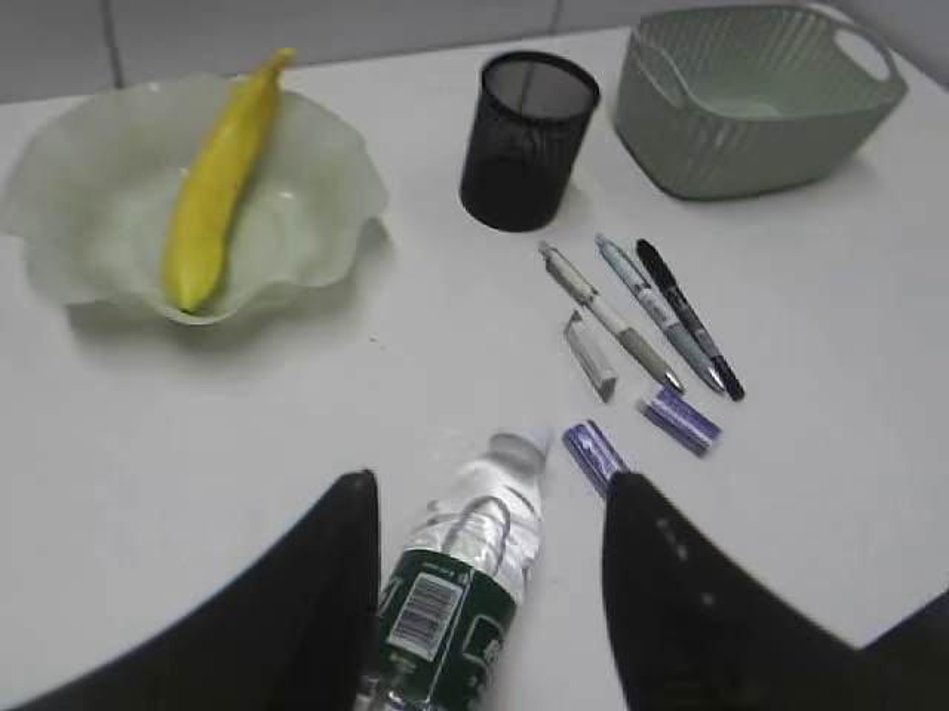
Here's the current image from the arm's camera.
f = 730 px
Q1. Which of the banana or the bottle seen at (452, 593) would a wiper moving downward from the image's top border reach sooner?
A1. The banana

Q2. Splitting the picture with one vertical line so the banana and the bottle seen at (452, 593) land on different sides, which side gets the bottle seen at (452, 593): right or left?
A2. Right

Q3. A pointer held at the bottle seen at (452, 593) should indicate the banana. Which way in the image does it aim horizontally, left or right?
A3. Left

